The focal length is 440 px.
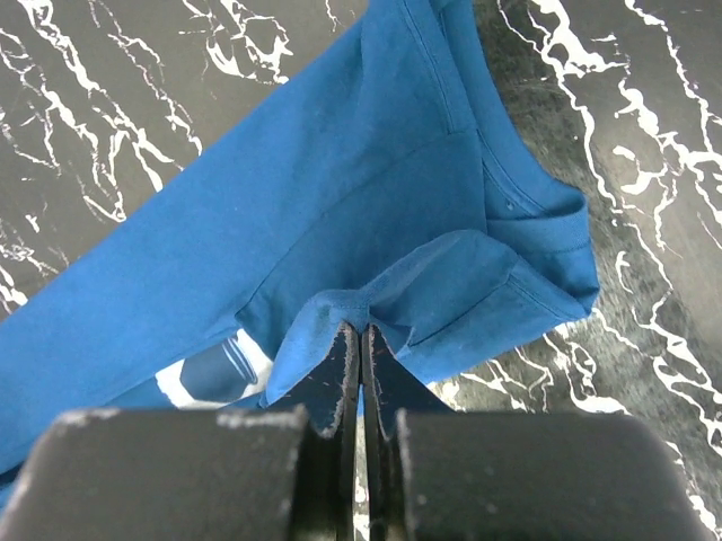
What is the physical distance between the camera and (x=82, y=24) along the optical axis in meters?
0.308

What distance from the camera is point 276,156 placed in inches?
11.69

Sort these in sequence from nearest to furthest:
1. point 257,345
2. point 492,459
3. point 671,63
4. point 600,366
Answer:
point 492,459 < point 671,63 < point 600,366 < point 257,345

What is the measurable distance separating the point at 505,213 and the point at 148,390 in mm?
338

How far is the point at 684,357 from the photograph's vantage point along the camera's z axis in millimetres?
281

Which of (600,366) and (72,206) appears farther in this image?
(72,206)

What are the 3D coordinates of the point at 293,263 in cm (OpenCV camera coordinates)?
(-5.2, -0.9, 32.0)

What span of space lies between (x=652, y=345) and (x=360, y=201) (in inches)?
8.33

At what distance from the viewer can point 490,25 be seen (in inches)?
9.91

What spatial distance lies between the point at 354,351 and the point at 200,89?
0.262 metres

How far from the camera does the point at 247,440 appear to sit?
3.3 centimetres

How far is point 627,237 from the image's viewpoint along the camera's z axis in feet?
0.878

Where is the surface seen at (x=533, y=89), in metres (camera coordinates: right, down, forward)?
(0.098, -0.109, 0.256)

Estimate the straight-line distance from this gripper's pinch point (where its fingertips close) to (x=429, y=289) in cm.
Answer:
10.9

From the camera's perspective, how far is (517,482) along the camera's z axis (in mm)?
31

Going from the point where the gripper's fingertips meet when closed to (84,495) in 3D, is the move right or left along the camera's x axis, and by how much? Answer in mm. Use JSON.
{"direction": "left", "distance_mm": 18}

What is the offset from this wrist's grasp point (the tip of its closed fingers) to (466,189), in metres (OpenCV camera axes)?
(0.064, -0.072, 0.124)

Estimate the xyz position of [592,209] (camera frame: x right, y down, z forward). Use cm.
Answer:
(13.9, -4.0, 26.8)

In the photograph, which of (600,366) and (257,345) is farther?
(257,345)

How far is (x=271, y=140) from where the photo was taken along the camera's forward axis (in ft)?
0.966

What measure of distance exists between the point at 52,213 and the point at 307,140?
0.237m

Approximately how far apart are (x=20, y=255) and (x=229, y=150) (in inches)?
9.21

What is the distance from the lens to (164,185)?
13.00 inches

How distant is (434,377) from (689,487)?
0.200 meters

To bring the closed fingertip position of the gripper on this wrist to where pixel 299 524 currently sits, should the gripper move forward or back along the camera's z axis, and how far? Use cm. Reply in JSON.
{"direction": "back", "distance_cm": 11.0}

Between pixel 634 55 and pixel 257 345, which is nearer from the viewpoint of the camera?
pixel 634 55

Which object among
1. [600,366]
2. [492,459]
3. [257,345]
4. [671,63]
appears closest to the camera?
[492,459]
